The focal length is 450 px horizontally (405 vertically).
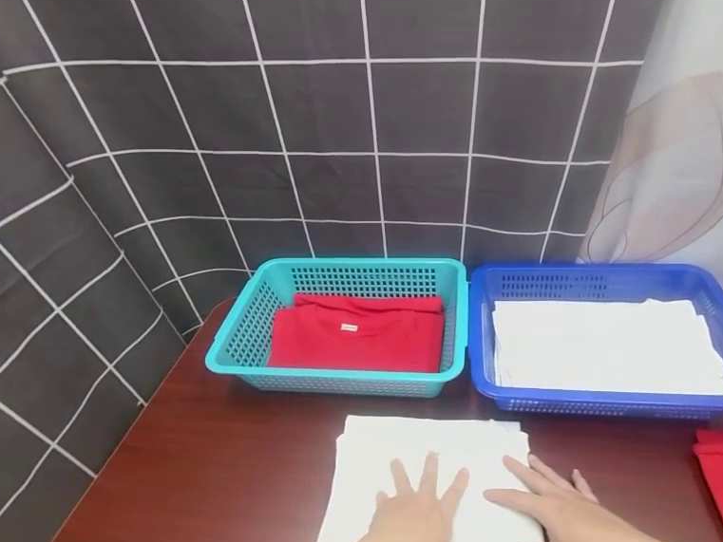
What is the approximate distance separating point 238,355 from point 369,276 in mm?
251

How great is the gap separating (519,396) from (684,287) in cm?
32.4

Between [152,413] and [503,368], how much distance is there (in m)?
0.51

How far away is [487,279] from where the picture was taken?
27.20 inches

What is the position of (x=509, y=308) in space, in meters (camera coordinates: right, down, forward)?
(0.233, 0.066, 0.683)

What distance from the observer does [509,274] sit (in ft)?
2.27

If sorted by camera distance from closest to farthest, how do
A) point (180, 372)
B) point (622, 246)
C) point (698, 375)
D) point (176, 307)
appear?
point (698, 375), point (622, 246), point (180, 372), point (176, 307)

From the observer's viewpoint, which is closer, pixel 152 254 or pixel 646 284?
pixel 646 284

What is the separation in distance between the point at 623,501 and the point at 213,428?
52.0cm

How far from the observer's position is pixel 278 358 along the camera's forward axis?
678mm

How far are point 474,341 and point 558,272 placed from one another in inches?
8.37

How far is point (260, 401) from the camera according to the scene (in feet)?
2.12

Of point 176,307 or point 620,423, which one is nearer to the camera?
point 620,423

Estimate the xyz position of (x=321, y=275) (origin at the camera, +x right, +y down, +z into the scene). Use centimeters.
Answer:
(-6.7, 0.9, 77.9)

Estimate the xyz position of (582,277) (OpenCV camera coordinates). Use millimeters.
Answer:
(347, 10, 670)

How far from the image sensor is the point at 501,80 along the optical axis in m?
0.51

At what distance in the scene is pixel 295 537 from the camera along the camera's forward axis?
0.49 m

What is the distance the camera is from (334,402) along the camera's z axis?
2.083 ft

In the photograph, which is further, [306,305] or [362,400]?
[306,305]

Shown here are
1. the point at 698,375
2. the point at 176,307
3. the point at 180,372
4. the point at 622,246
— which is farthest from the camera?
the point at 176,307

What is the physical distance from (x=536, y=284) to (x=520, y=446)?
279 millimetres

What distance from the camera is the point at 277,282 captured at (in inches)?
30.25

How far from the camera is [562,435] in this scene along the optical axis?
55.4 cm
